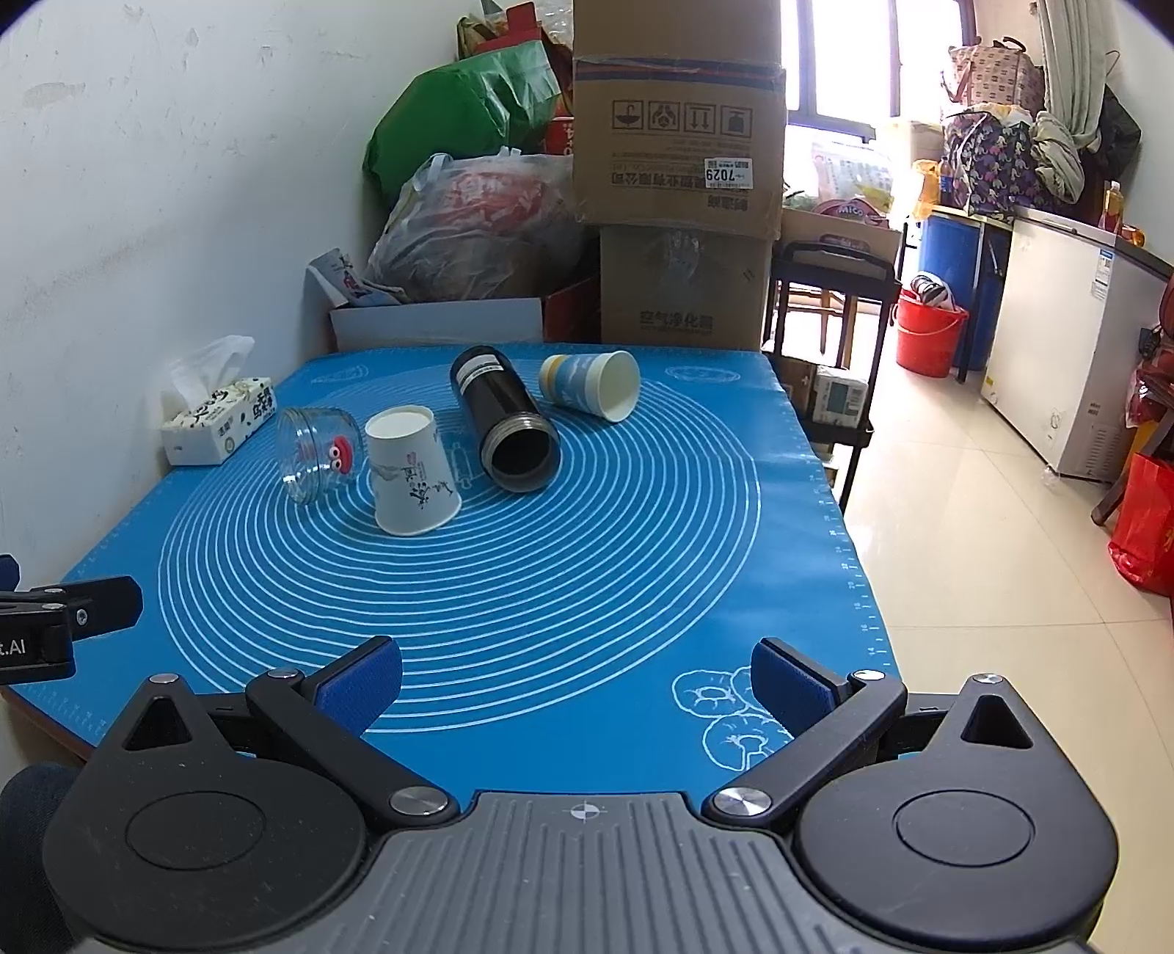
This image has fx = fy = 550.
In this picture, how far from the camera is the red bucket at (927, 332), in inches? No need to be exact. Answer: ~73 in
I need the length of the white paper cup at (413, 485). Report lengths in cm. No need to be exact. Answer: ~9 cm
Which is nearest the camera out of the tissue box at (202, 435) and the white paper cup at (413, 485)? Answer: The white paper cup
